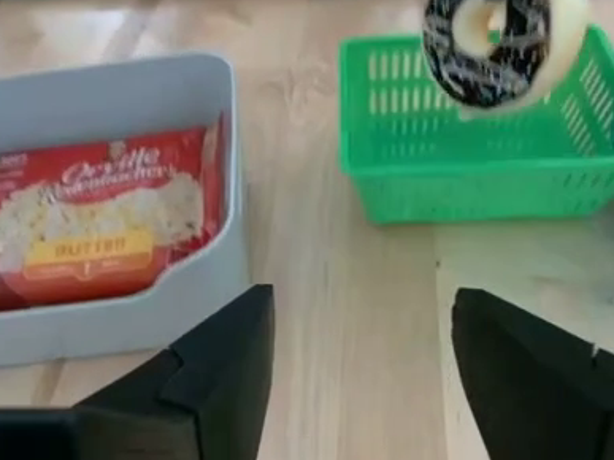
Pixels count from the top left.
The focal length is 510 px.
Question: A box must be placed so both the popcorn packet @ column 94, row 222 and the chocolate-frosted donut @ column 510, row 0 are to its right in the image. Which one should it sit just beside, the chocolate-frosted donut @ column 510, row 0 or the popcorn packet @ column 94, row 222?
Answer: the popcorn packet

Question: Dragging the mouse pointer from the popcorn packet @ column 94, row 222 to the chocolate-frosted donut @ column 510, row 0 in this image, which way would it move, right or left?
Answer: right

